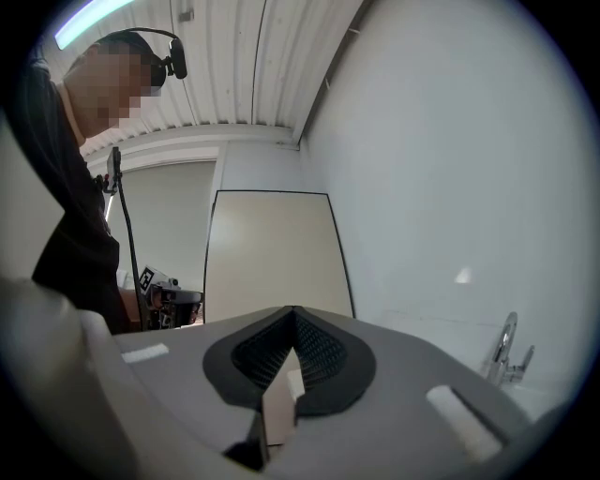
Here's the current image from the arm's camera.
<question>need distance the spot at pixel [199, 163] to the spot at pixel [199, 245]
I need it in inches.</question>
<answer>Best guess: 43.8 in.</answer>
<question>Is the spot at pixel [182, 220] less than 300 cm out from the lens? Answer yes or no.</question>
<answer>Yes.</answer>
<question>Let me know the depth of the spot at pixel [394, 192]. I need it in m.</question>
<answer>It's 0.570 m away.</answer>
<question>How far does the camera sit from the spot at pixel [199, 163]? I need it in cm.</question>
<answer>156.3 cm from the camera.</answer>
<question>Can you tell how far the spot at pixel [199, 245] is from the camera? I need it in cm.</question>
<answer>144.7 cm or so.</answer>
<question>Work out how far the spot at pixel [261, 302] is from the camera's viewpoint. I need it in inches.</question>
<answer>About 30.1 in.</answer>
